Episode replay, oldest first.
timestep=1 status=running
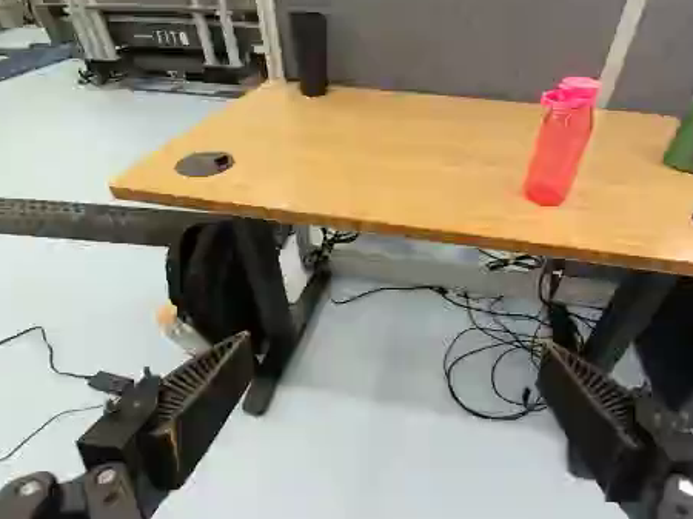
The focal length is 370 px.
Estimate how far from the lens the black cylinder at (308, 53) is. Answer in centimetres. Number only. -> 85.1
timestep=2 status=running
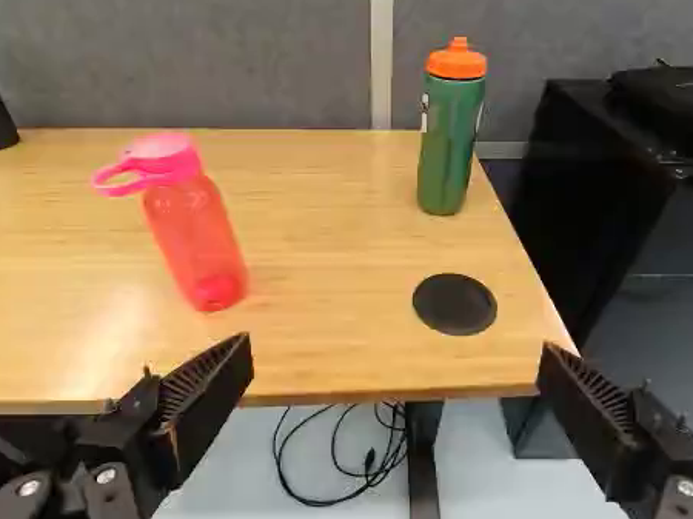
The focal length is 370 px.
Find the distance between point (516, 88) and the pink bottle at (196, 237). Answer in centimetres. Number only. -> 72.9
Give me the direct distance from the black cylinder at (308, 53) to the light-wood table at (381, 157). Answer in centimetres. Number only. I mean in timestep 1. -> 37.2
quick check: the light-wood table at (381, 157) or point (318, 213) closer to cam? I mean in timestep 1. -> point (318, 213)
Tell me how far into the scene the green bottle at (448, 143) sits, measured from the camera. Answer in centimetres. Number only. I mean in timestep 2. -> 46.1
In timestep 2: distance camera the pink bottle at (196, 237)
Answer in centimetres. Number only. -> 35.5
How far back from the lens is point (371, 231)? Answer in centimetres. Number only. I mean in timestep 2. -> 50.8
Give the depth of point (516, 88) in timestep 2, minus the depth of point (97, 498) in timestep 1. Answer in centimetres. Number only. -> 64.7
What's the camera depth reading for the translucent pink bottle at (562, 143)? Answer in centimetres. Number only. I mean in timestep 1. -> 46.3
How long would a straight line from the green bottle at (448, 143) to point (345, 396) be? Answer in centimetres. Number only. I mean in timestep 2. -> 33.1
